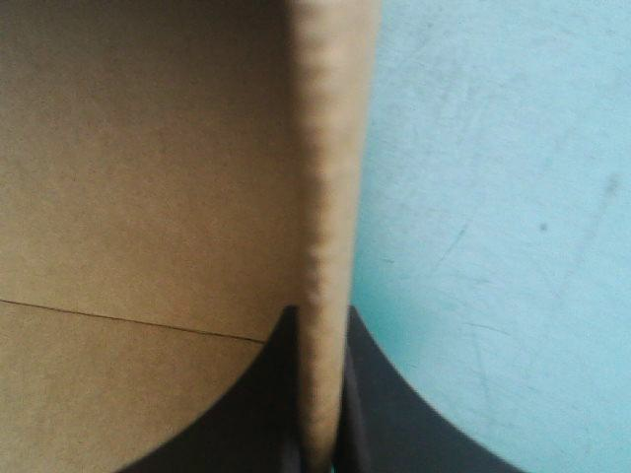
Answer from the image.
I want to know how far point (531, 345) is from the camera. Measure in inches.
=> About 9.0 inches
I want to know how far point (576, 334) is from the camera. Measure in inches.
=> About 8.9 inches
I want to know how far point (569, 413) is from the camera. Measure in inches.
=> About 8.8 inches
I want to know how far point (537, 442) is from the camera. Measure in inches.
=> About 8.8 inches
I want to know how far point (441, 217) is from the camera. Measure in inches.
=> About 9.3 inches
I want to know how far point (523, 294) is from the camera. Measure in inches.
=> About 9.1 inches
